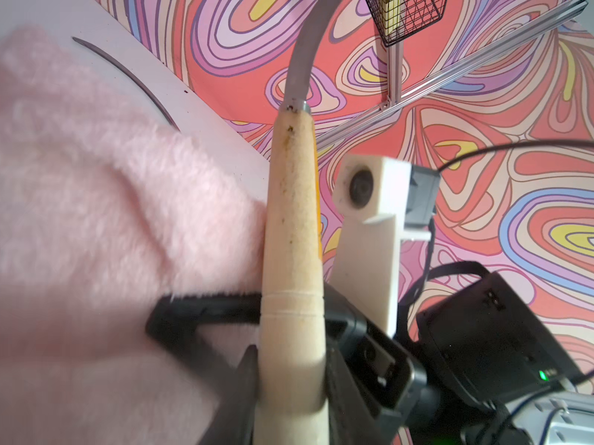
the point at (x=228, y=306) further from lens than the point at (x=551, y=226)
No.
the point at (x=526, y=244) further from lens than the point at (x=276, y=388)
Yes.
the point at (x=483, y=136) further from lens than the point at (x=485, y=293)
Yes.
